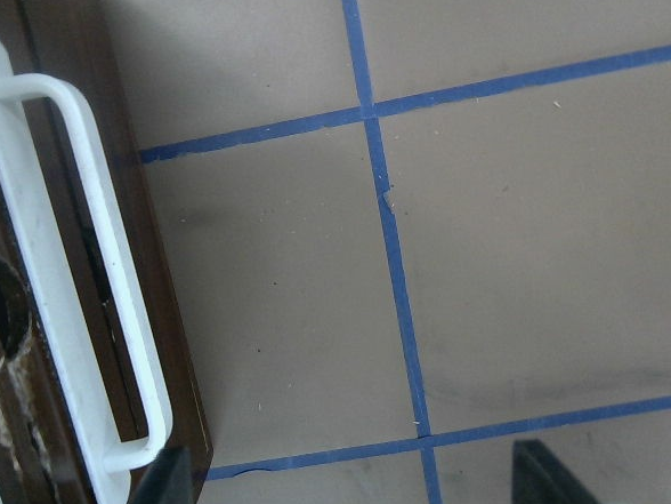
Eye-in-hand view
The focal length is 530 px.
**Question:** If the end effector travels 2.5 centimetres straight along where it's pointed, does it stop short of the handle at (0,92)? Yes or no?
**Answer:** Yes

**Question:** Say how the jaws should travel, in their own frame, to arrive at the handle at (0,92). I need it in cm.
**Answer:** Left 12.7 centimetres; up 11.7 centimetres; forward 4.8 centimetres

